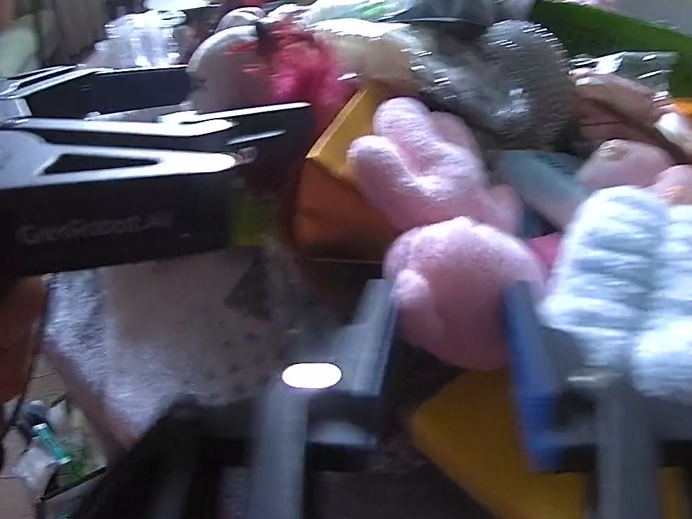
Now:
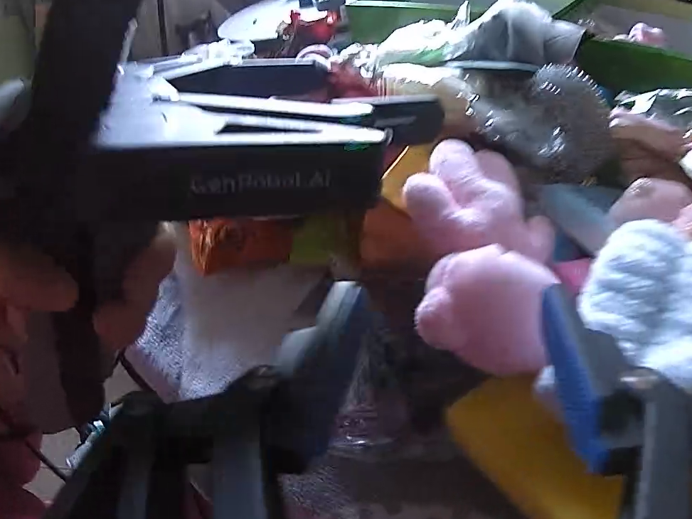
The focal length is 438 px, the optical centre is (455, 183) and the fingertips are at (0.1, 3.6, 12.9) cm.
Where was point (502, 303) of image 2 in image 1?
[480, 284]
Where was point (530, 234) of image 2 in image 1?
[497, 204]
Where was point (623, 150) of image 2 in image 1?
[585, 114]
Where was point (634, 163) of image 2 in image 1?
[596, 128]
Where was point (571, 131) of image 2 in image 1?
[533, 91]
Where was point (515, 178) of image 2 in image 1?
[475, 141]
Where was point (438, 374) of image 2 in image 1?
[397, 371]
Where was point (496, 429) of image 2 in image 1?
[466, 432]
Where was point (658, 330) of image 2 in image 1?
[649, 313]
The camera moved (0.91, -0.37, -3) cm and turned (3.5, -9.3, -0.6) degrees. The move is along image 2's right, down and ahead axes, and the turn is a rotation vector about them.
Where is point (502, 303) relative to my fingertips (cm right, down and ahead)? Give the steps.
Same point in image 1: (480, 284)
Lens distortion: small
Without the rotation = (480, 284) rotated by (-3.5, 9.3, 0.6) degrees = (552, 316)
Disparity in x = 552 - 502 = 50 px
Pixels from centre = 552 - 455 = 97 px
Depth = (focal length * move right - pixels from centre * move ahead) / disparity = (438 * 0.91 - 97 * (-3)) / 50 = (398.58 - (-291)) / 50 = 689.58 / 50 = 13.8 cm
Right of the camera = (x - centre x) * depth / focal length = (502 - 455) * 13.8 / 438 = 1.5 cm
Down from the camera = (y - centre y) * depth / focal length = (303 - 183) * 13.8 / 438 = 3.8 cm
Offset = (right, down, depth) - fingertips = (1.5, 3.8, 13.8) - (0.1, 3.6, 12.9) = (1.4, 0.2, 0.9) cm
Would the fingertips close on that exact spot? maybe
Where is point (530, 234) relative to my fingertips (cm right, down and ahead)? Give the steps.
Same point in image 1: (497, 204)
Lens distortion: small
Without the rotation = (497, 204) rotated by (-3.5, 9.3, 0.6) degrees = (571, 233)
Disparity in x = 571 - 530 = 41 px
Pixels from centre = 571 - 455 = 116 px
Depth = (focal length * move right - pixels from centre * move ahead) / disparity = (438 * 0.91 - 116 * (-3)) / 41 = (398.58 - (-348)) / 41 = 746.58 / 41 = 18.2 cm
Right of the camera = (x - centre x) * depth / focal length = (530 - 455) * 18.2 / 438 = 3.1 cm
Down from the camera = (y - centre y) * depth / focal length = (234 - 183) * 18.2 / 438 = 2.1 cm
Offset = (right, down, depth) - fingertips = (3.1, 2.1, 18.2) - (0.1, 3.6, 12.9) = (3.0, -1.5, 5.3) cm
Would the fingertips close on that exact spot? no
